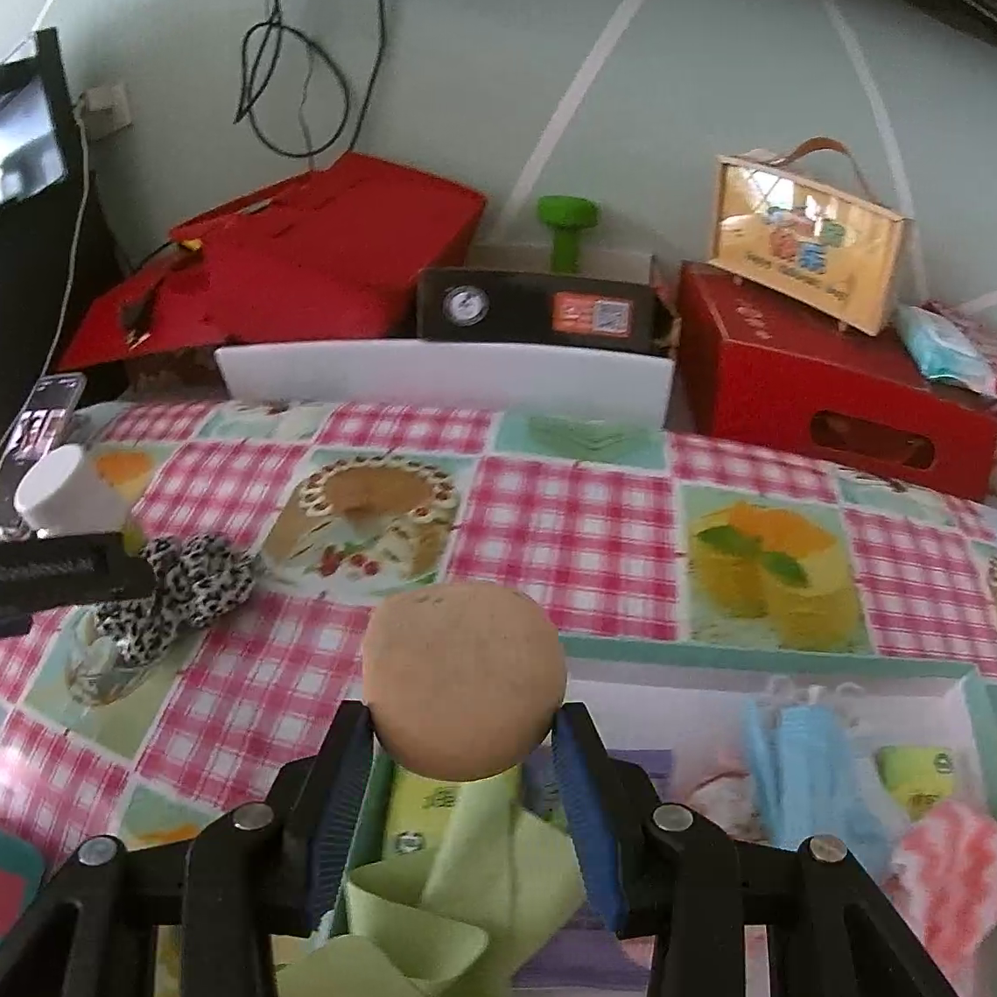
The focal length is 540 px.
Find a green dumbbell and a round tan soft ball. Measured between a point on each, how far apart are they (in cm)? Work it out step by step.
Green dumbbell: at (565, 214), depth: about 48.3 cm
Round tan soft ball: at (463, 665), depth: about 11.5 cm
Difference in the image plane: about 42.7 cm
Depth difference = 48.3 - 11.5 = 36.8 cm
Total distance = sqrt(difference in the image plane^2 + depth difference^2) = sqrt(42.7^2 + 36.8^2) = 56.4 cm
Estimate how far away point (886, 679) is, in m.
0.195
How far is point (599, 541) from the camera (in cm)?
28.7
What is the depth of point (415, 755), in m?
0.111
